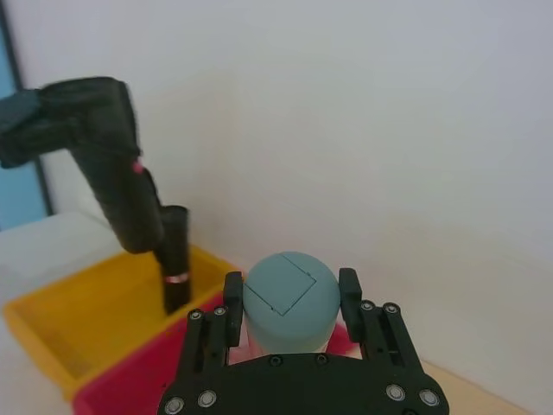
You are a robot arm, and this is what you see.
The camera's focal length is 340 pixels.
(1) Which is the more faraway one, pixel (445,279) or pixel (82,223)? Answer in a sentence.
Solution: The farther one is pixel (82,223).
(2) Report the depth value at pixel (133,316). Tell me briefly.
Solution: About 19.2 inches.
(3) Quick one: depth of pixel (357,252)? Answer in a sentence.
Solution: The camera is 14.6 inches from pixel (357,252).
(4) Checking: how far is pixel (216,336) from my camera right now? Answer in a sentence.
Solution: Pixel (216,336) sits about 5.5 inches away.
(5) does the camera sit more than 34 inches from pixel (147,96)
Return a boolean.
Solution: false
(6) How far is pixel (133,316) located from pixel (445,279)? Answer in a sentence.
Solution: It's about 16.2 inches.
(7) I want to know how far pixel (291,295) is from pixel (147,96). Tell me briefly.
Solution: Approximately 17.4 inches.
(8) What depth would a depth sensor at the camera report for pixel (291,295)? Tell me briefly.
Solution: Approximately 6.5 inches.
